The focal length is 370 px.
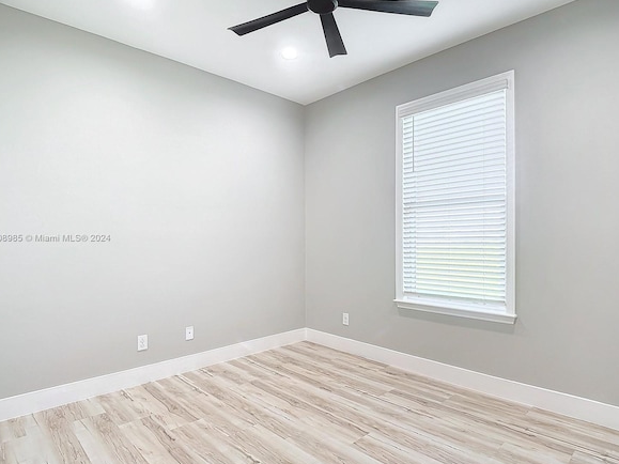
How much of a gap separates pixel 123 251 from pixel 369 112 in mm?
2677

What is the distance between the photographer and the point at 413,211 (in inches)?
136

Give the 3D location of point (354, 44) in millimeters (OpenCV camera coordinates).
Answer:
(379, -1575, 3157)

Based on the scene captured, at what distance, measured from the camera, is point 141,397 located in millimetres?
2912

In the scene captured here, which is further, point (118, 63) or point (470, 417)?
point (118, 63)

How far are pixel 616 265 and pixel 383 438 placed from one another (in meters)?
1.84

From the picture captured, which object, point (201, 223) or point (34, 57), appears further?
point (201, 223)

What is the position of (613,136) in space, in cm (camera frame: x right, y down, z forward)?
(196, -62, 238)

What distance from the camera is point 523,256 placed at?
274 cm

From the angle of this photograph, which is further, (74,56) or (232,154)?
(232,154)

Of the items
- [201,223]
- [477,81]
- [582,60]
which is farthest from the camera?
[201,223]

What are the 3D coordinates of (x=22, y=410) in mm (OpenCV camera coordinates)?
(-1987, 1236, 2601)

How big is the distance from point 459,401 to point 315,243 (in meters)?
2.28

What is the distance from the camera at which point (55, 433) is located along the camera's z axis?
7.73ft

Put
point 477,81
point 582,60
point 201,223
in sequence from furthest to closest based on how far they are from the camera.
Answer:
point 201,223
point 477,81
point 582,60

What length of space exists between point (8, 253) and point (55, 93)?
121 centimetres

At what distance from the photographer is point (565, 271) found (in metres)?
2.55

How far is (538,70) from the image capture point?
270cm

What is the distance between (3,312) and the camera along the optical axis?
2.57 m

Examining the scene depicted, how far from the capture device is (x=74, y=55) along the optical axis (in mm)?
2917

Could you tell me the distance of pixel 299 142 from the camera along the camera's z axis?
4.57 metres

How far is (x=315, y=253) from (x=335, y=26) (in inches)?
103

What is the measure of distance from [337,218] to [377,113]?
1.18 meters
